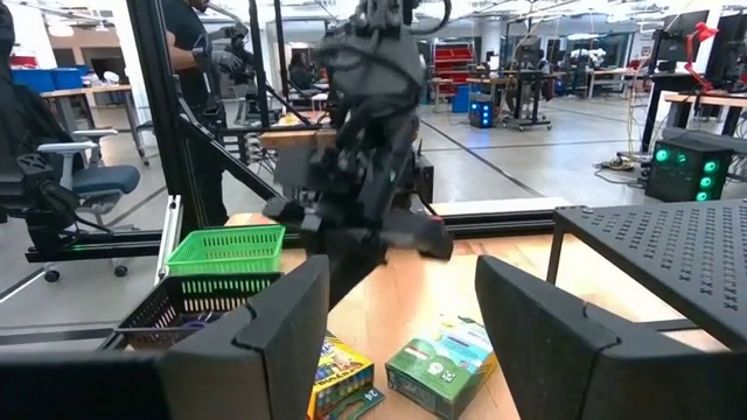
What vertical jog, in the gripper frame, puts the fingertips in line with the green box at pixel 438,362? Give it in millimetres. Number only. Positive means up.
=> -209
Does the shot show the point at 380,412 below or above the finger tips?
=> below
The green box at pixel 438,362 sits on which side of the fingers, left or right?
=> right
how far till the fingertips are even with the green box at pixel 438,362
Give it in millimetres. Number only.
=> 189
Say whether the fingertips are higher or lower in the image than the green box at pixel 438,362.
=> higher
